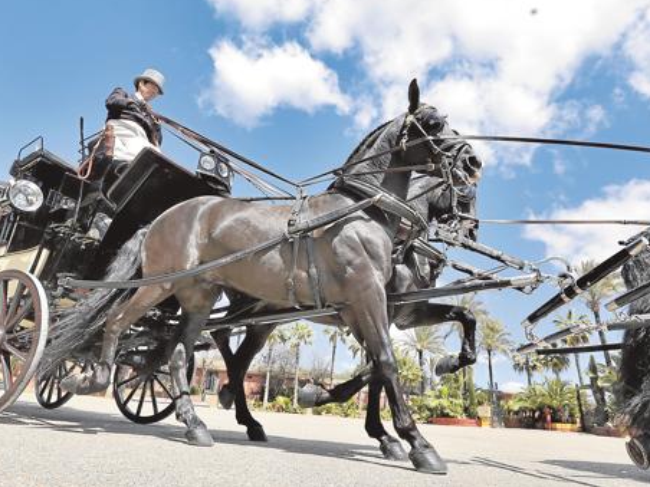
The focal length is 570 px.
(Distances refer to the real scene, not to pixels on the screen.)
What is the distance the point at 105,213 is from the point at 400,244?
10.3 ft

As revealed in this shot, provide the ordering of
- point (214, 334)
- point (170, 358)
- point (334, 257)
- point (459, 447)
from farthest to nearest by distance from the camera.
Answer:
point (459, 447)
point (214, 334)
point (170, 358)
point (334, 257)

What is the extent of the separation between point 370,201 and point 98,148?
3.12 meters

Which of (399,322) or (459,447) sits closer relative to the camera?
(399,322)

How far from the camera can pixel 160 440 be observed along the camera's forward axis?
4378 millimetres

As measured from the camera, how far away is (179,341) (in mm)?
5027

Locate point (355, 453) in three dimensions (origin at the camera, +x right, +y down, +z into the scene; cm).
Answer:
(27, 183, 500)

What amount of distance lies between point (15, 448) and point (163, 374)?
4.64 metres

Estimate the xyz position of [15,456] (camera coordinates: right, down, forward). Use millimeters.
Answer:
(-1590, 1092, 2854)

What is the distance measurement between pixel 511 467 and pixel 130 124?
4.82 metres

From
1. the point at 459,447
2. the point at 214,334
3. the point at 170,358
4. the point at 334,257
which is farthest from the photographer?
the point at 459,447

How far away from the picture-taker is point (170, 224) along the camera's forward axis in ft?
16.8

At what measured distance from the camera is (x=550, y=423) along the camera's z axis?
30.2 metres

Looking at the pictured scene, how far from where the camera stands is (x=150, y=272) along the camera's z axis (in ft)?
16.7

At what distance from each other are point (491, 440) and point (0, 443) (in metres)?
9.80

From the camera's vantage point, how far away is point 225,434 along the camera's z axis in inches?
243

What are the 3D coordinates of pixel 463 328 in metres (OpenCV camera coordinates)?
(1.25, 0.77, 5.21)

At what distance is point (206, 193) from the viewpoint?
5.88 metres

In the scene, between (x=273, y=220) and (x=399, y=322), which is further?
(x=399, y=322)

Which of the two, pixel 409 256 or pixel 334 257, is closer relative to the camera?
pixel 334 257

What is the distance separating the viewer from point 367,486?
2.97m

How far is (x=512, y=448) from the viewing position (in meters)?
8.23

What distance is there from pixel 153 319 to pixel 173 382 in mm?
1210
